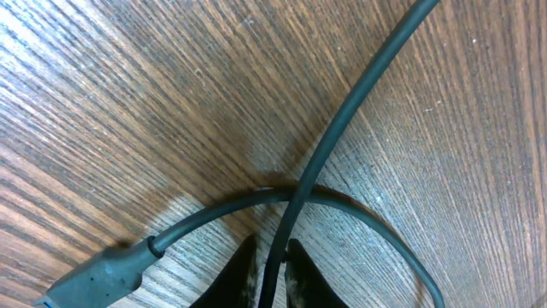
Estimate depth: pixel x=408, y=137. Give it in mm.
87 mm
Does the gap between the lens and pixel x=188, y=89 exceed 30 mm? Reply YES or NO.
YES
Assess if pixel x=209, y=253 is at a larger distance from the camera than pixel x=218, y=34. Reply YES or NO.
YES
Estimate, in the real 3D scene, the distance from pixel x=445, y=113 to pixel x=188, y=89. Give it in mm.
76 mm
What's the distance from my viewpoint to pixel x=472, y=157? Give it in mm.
98 mm
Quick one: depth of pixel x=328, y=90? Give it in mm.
74 mm
